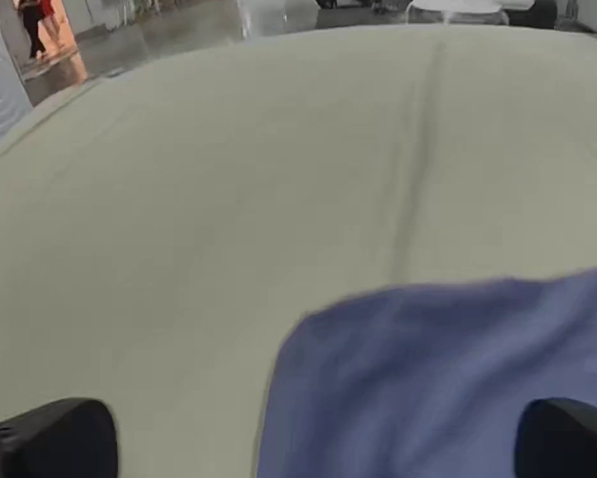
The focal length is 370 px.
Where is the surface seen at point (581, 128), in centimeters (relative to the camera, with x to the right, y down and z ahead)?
(32.6, -12.5, 32.4)

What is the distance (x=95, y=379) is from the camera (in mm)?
202

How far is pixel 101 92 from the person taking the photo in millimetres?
691

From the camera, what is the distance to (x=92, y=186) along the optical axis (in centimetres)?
38.3

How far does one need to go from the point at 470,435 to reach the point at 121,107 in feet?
2.198

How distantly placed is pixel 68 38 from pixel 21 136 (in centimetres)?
706.4

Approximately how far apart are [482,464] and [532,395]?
46mm

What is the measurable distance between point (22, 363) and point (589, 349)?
1.237ft

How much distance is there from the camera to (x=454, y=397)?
0.158m

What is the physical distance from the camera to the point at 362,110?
1.314 ft

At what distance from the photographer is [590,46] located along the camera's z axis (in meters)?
0.574

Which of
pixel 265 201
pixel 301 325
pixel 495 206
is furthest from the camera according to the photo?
pixel 265 201

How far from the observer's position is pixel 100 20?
515.9 centimetres

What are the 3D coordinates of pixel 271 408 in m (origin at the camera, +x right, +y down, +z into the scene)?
(-0.015, 0.087, 0.175)

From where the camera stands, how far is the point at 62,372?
0.680 feet

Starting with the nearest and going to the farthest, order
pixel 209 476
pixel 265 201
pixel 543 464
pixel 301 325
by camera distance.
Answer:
pixel 543 464 → pixel 209 476 → pixel 301 325 → pixel 265 201

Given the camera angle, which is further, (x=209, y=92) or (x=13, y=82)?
(x=13, y=82)

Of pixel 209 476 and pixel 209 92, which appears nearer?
pixel 209 476

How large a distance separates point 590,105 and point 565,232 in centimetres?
29.3

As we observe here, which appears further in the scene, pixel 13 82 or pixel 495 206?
pixel 13 82

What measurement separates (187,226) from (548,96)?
0.473 m

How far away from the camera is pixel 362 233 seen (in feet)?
0.848

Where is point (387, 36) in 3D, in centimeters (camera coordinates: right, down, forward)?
(17.6, -40.5, 64.4)
